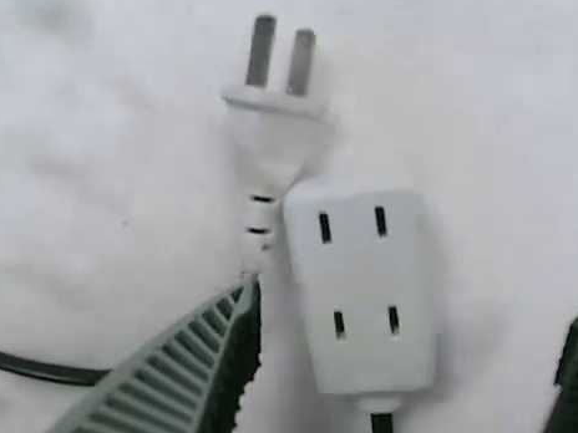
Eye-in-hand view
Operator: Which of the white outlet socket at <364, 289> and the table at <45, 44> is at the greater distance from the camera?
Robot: table
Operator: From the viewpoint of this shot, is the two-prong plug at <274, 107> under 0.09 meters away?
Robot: Nope
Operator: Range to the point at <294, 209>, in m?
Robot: 0.128
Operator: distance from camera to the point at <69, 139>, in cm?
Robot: 15.1
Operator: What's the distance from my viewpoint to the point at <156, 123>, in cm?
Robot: 14.7
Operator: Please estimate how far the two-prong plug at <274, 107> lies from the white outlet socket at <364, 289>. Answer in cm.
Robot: 4.8
